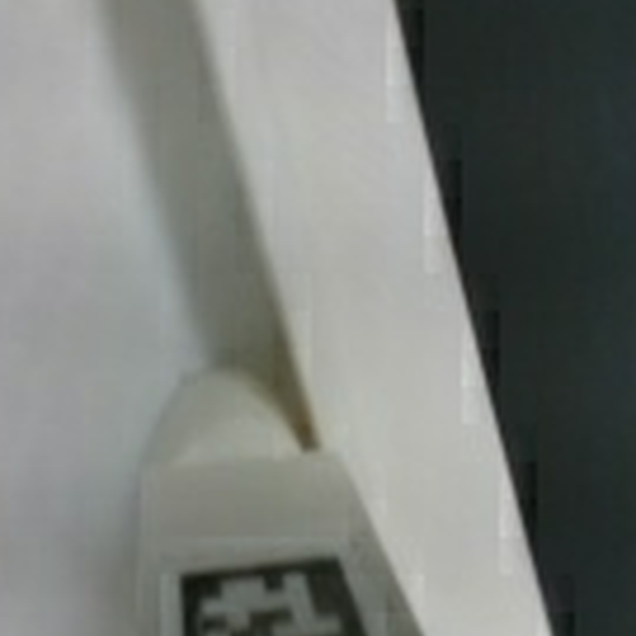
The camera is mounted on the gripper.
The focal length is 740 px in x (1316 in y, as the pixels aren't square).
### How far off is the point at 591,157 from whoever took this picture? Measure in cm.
15.7

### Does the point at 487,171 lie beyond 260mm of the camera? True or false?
False

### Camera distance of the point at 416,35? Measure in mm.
147

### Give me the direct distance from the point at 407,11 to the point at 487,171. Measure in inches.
1.0

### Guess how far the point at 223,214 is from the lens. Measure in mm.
141

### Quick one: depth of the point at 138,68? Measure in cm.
13.6

